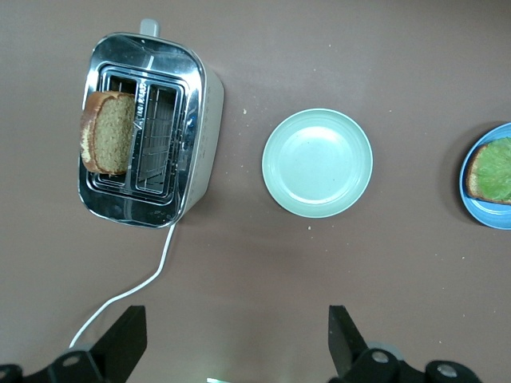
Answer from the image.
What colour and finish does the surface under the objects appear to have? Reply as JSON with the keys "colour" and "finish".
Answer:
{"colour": "greyish brown", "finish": "smooth"}
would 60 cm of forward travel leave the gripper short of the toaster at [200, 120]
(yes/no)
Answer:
No.
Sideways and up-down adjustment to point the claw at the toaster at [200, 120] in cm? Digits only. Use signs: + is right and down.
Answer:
-6.5, -13.7
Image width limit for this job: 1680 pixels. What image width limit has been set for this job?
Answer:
1680 pixels
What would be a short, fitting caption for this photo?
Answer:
Making toast on a tabletop
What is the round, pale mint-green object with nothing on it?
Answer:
It is an empty plate.
